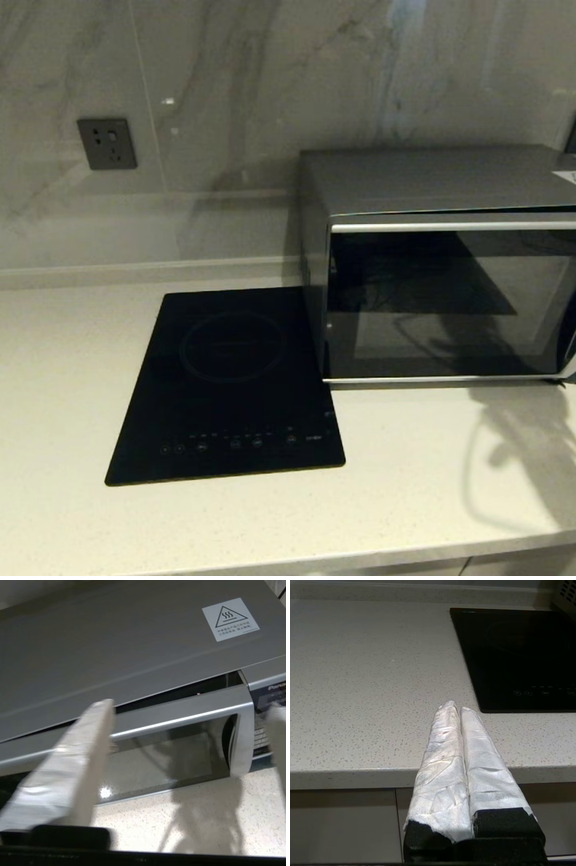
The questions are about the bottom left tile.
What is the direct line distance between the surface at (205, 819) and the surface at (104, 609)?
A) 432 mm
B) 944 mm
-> A
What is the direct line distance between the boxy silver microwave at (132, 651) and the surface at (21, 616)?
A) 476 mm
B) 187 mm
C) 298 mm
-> C
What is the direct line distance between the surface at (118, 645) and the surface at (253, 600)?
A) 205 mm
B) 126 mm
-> A
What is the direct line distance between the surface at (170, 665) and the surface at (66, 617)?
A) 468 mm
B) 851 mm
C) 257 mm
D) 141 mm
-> C
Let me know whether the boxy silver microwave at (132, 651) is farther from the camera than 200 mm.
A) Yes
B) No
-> A
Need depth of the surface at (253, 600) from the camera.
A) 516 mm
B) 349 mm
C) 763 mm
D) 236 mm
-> B
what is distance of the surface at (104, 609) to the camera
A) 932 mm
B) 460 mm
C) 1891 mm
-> B
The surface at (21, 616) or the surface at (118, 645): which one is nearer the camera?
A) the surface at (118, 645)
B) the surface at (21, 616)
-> A
